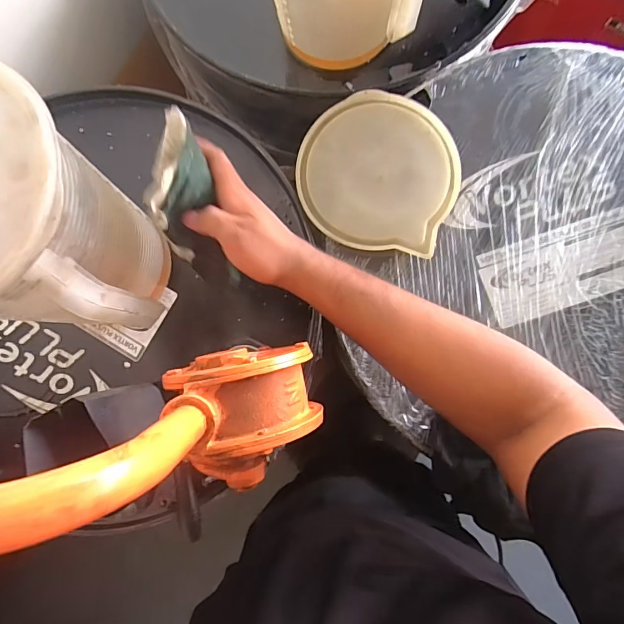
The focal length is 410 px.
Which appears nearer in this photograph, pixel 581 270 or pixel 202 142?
pixel 202 142

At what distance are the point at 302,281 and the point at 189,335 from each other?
28.2 cm

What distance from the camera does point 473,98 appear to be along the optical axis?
0.550m

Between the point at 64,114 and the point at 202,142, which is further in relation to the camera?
the point at 64,114

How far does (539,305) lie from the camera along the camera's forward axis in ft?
1.684

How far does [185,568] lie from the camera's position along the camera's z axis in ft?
5.638

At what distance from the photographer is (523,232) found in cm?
52.3

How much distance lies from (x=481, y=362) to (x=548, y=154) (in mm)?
366

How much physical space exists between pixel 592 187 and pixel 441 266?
22.2 cm

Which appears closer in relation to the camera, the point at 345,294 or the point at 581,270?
the point at 345,294

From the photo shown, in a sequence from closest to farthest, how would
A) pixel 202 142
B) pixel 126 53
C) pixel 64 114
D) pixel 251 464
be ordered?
pixel 251 464
pixel 202 142
pixel 64 114
pixel 126 53

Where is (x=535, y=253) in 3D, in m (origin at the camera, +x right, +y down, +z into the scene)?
(0.280, -0.073, 0.520)

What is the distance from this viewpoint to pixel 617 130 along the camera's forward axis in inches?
21.07

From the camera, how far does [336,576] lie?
1.060 ft

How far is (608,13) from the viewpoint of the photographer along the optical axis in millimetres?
1340

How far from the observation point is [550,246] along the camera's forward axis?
521 millimetres

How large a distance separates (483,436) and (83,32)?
35.07 inches

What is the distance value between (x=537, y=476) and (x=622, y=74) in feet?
1.853

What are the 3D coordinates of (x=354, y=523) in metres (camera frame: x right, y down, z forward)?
(0.041, 0.201, 0.395)

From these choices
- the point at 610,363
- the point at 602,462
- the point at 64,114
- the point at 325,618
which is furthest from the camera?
the point at 64,114

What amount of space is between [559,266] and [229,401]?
44.9 cm

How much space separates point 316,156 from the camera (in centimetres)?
54.1

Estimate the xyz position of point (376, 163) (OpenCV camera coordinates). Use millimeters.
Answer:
(83, -192, 536)
